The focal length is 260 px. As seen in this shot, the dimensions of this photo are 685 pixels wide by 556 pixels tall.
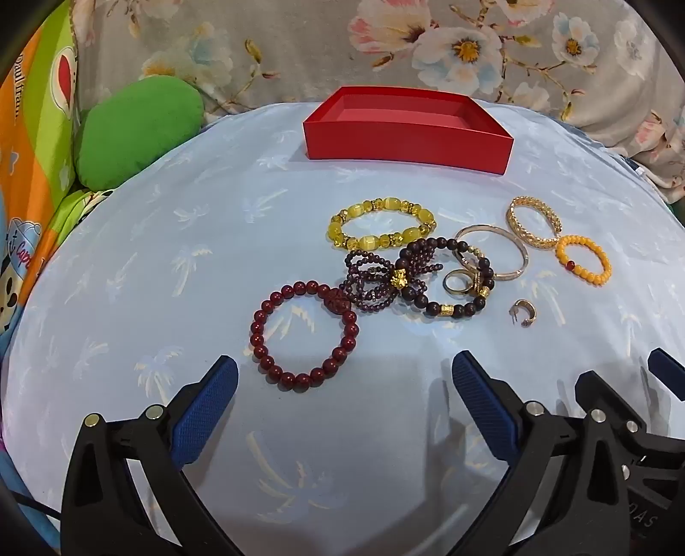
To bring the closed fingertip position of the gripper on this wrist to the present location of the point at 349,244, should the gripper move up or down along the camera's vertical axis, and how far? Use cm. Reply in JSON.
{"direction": "up", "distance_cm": 5.8}

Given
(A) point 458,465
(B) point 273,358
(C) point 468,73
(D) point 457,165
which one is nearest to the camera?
(A) point 458,465

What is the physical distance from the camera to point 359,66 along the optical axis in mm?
453

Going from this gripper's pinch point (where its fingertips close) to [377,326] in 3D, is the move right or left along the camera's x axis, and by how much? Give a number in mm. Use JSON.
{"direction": "right", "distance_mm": 19}

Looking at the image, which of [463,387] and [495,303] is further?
[495,303]

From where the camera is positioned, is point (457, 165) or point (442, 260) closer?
point (442, 260)

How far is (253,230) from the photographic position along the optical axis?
205 mm

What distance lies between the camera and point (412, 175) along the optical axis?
0.808 feet

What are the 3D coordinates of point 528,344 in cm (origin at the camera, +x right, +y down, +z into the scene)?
(10.8, 3.9, 12.2)

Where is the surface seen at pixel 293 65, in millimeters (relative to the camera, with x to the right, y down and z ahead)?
(-112, -482, 447)

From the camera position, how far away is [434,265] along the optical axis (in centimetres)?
16.0

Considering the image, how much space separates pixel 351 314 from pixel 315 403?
0.170 feet

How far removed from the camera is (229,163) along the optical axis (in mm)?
308

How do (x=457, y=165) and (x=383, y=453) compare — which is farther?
(x=457, y=165)

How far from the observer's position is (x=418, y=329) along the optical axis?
139 mm

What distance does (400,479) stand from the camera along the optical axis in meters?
0.088

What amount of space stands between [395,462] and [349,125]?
0.962ft

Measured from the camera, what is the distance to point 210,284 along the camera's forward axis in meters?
0.170

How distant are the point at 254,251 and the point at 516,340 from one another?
0.613ft

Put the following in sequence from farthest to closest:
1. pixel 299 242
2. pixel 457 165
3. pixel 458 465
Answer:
pixel 457 165
pixel 299 242
pixel 458 465

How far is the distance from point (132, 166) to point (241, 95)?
31.9 centimetres

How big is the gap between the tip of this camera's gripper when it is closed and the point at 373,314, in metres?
0.028

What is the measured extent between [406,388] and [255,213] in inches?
7.34

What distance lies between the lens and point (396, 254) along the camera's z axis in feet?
0.582

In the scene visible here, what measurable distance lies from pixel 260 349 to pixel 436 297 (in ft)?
0.346

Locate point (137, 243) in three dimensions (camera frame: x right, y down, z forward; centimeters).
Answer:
(-21.6, -3.6, 21.4)

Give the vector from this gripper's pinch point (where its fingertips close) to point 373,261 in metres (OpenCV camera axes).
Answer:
(0.018, -0.045, 0.024)
